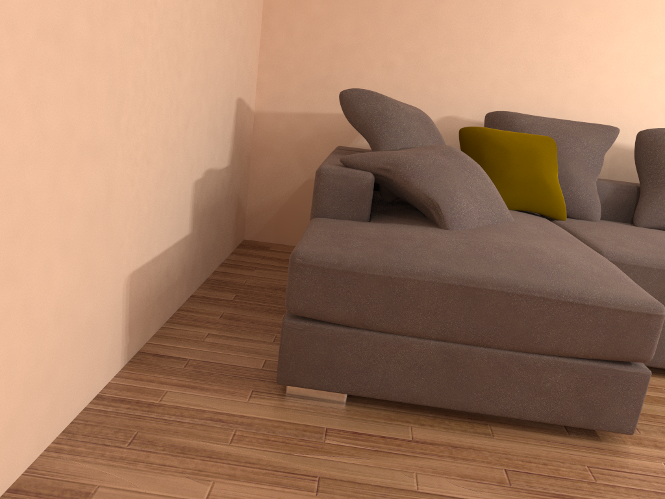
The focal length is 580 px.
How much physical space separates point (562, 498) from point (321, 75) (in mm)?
2904

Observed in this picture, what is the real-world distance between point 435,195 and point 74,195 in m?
1.39

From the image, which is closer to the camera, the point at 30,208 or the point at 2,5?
the point at 2,5

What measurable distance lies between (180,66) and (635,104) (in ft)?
9.51

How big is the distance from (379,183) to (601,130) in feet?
5.26

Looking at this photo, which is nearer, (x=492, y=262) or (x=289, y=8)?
(x=492, y=262)

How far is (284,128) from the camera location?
3.89 m

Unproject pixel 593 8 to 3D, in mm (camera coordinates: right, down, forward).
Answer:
(1618, -1489, 3564)

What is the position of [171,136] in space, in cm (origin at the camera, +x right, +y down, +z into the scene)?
(-65, -46, 233)

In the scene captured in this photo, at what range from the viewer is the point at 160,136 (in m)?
2.21

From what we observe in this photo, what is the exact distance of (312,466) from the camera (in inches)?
67.3

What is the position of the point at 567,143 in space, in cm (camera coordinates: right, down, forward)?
(135, -61, 329)

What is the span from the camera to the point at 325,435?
6.15 feet

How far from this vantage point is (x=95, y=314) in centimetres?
185

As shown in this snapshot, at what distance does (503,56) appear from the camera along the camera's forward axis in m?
3.67

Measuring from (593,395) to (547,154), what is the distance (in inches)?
64.6

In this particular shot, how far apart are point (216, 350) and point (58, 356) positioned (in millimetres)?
794

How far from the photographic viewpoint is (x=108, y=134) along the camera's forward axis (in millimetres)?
1776

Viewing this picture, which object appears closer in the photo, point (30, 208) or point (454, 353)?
point (30, 208)

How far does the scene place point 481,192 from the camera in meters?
2.59

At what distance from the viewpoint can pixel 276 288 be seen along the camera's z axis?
319 centimetres

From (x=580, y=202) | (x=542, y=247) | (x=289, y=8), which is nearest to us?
(x=542, y=247)

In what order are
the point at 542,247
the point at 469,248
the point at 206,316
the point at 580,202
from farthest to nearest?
the point at 580,202 > the point at 206,316 > the point at 542,247 > the point at 469,248
